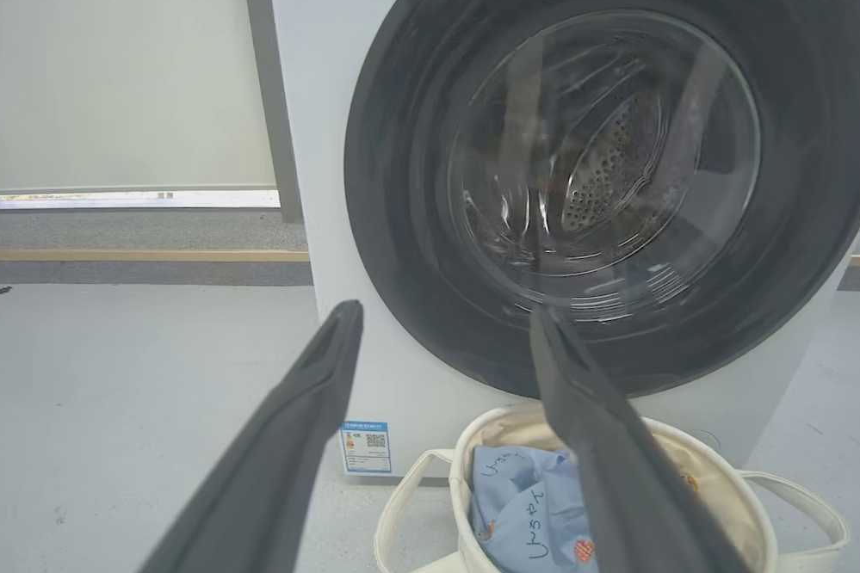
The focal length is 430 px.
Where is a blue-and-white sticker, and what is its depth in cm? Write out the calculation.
Location: (366, 442)
Edge pixels: (343, 447), (388, 447)
Apparent size = 388 - 343 = 45 px
Physical size ≈ 6.5 cm
Distance = focal length × physical size / apparent size = 430 × 6.5 / 45 = 62.1 cm
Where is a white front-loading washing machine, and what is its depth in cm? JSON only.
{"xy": [595, 141], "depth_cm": 43.6}
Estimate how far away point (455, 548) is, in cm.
56.8
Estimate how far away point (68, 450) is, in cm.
70.8
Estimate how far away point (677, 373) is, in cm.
47.5
